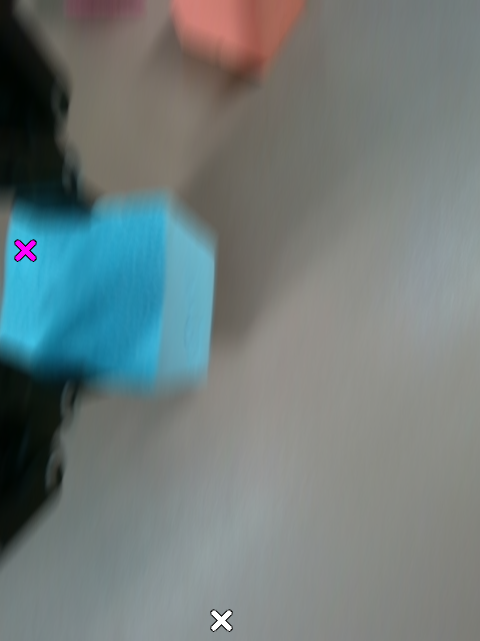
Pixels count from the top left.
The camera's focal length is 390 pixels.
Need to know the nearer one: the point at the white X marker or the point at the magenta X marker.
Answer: the point at the magenta X marker
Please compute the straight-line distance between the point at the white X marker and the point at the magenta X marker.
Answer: 19.7cm
